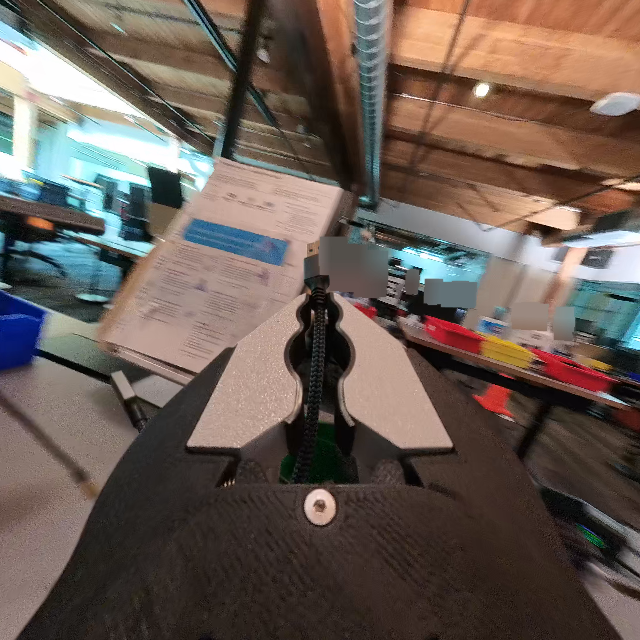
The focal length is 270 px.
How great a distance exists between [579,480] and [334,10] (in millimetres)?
4109

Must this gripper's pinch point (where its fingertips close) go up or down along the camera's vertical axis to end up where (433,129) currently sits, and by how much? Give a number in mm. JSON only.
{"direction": "up", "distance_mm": 2620}

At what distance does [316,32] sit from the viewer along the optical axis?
7.595 feet

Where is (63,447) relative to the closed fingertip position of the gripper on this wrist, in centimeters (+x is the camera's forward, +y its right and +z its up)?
(20.9, -34.5, -18.6)

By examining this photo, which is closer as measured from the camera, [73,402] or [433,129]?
[73,402]

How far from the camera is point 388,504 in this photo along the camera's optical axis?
0.050 meters

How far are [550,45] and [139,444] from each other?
3.898m

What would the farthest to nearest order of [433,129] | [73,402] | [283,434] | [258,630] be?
1. [433,129]
2. [73,402]
3. [283,434]
4. [258,630]

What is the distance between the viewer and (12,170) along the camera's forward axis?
4362 millimetres

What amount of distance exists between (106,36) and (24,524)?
22.473ft

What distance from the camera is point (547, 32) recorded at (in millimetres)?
2320

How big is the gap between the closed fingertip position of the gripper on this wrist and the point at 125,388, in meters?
0.399

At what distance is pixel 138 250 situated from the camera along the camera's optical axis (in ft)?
6.712

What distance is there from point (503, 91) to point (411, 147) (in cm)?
177.9

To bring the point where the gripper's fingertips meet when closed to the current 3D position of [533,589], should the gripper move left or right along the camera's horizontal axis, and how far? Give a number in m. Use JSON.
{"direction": "right", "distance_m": 0.032}

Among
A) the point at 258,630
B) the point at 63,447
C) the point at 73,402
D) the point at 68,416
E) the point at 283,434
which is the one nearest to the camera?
the point at 258,630

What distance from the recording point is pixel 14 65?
4.282 m

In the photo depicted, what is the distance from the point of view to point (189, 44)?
3981 mm

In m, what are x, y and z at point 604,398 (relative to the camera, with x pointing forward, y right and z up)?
(1.485, 1.575, -0.432)

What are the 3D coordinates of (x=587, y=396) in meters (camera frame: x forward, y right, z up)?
(1.477, 1.473, -0.419)

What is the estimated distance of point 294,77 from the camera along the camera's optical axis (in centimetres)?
383.3

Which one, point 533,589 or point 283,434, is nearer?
point 533,589

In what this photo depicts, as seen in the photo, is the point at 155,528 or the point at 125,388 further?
the point at 125,388

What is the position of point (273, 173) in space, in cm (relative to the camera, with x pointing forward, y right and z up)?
(57.1, -9.8, 31.2)

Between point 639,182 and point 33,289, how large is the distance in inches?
277.09

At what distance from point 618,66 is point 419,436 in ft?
13.070

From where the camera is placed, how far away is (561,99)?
3005mm
